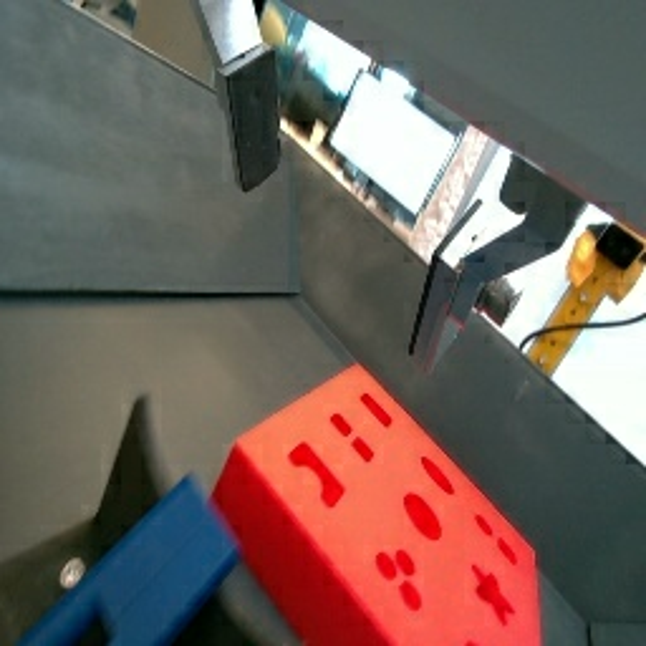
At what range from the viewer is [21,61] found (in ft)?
1.064

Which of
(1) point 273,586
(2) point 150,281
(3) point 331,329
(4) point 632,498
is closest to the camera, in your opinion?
(1) point 273,586

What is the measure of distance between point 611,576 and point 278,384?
1.371 ft

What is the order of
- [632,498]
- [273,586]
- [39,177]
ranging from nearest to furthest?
1. [273,586]
2. [39,177]
3. [632,498]

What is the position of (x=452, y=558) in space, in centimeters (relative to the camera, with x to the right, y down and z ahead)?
(10.7, 13.8, 30.4)

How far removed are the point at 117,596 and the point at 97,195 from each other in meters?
0.297

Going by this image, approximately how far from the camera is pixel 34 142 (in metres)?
0.325

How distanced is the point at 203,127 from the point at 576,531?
0.589 metres

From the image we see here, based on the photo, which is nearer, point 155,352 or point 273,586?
point 273,586

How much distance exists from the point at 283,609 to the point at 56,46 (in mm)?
399

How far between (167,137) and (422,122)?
1.858m

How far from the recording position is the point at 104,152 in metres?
0.376

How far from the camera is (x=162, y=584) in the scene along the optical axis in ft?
0.530

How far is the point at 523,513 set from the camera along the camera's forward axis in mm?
490

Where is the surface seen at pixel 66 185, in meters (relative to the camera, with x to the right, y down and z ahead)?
(-0.218, -0.091, 0.343)

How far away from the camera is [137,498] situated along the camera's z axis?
0.659 ft

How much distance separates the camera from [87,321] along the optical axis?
1.091ft

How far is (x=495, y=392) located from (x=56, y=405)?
48.7 cm

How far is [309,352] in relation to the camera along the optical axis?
1.734 ft

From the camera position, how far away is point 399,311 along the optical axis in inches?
22.81

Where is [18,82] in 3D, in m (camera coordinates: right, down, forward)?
(-0.243, -0.148, 0.320)

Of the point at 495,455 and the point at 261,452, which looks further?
the point at 495,455

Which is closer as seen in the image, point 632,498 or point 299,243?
point 632,498
